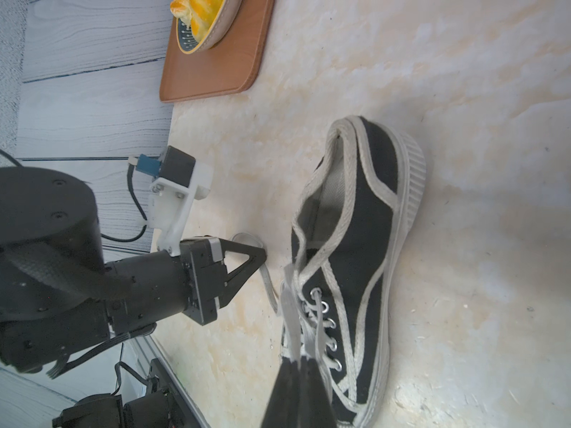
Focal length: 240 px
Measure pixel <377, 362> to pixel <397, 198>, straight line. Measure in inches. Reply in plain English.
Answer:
4.1 in
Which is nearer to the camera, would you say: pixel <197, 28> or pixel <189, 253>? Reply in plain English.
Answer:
Going with pixel <189, 253>.
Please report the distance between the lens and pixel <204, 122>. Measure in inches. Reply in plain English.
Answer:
Close to 17.4 in.
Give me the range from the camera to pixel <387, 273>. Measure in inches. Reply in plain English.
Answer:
Pixel <387, 273> sits about 6.0 in away.
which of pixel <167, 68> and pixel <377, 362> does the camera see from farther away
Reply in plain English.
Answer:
I'd go with pixel <167, 68>.
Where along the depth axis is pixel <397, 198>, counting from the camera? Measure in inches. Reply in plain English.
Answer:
The depth is 5.8 in.
